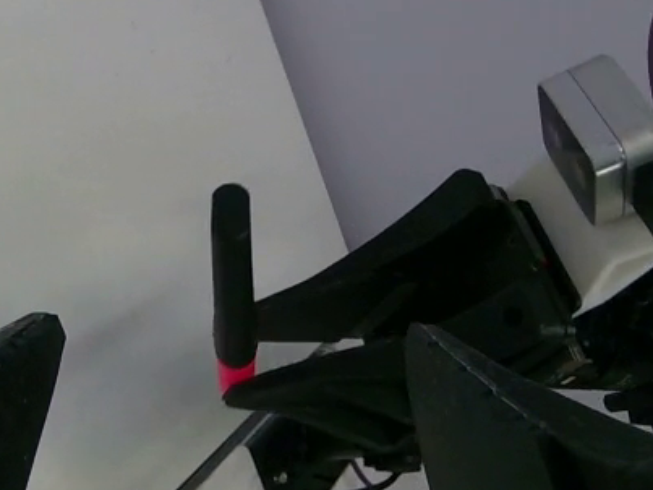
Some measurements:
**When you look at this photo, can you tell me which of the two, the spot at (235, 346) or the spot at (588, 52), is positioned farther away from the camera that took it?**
spot at (588, 52)

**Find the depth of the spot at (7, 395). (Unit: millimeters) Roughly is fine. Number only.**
115

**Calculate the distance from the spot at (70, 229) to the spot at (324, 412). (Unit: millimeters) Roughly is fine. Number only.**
271

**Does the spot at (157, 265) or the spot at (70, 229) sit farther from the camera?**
spot at (157, 265)

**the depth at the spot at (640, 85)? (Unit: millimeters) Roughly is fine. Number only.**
710

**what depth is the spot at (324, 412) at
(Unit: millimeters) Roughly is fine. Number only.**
262

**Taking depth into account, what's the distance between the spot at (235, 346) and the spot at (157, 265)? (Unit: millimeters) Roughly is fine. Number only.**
313

